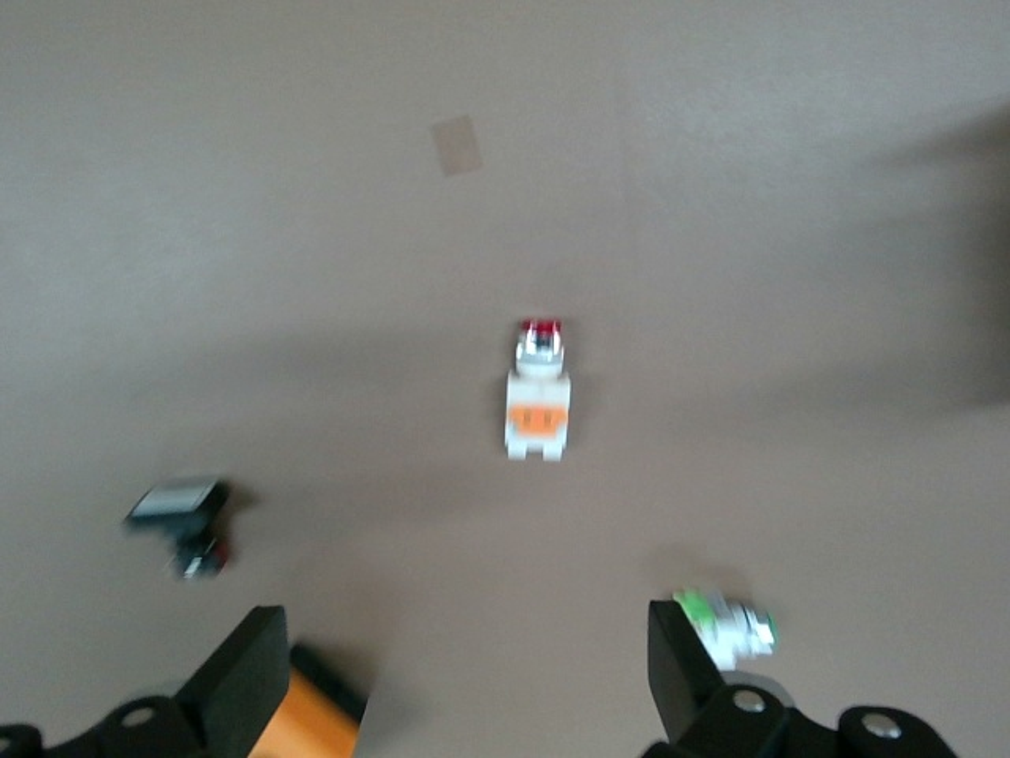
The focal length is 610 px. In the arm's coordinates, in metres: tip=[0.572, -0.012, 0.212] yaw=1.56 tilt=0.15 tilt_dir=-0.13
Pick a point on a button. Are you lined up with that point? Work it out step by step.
Button: pixel (537, 403)
Going straight down, the gripper lands at: (499, 398)
Error right in the image ~ 0.023 m
Error up in the image ~ 0.003 m
Image right, in the arm's axes = (cos(yaw), sin(yaw)) = (cos(1.56), sin(1.56)) = (0.011, 1.000)
Image up, in the arm's axes = (-sin(yaw), cos(yaw)) = (-1.000, 0.011)
Move = error right * image right + error up * image up = 0.023 * (0.011, 1.000) + 0.003 * (-1.000, 0.011) = (-0.003, 0.023) m
New position = tip + move = (0.572, -0.012) + (-0.003, 0.023) = (0.569, 0.011) m
Distance to move = sqrt((-0.003)**2 + 0.023**2) = 0.023 m
Lined up (within 0.02 m)? 0.023 >= 0.02, so no
